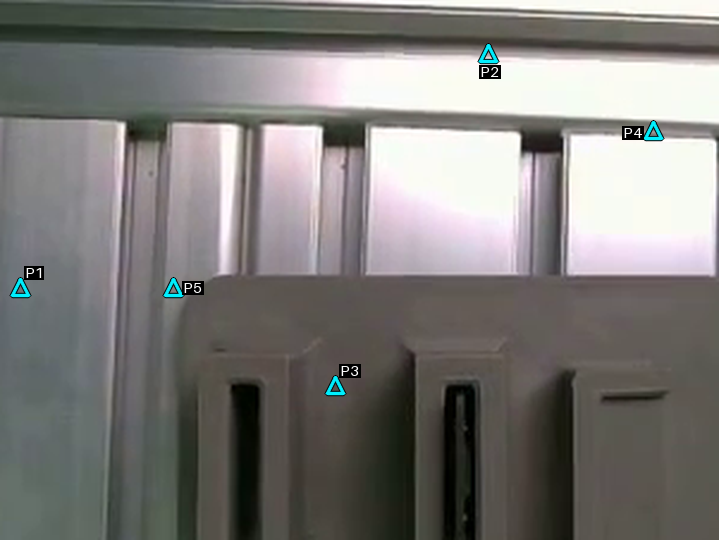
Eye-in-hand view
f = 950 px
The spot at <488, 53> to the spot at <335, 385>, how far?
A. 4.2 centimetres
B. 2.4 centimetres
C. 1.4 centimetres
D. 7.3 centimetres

D.

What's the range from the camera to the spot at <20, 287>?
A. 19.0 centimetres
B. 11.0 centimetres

A.

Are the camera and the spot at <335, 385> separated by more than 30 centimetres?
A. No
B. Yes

A.

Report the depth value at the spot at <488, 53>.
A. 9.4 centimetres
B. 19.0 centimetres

B.

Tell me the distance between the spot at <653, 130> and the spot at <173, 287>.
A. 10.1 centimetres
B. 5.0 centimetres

A.

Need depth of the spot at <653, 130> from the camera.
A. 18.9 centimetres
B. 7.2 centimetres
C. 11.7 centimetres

A.

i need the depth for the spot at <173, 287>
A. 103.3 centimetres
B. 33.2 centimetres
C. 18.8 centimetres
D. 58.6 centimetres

C.

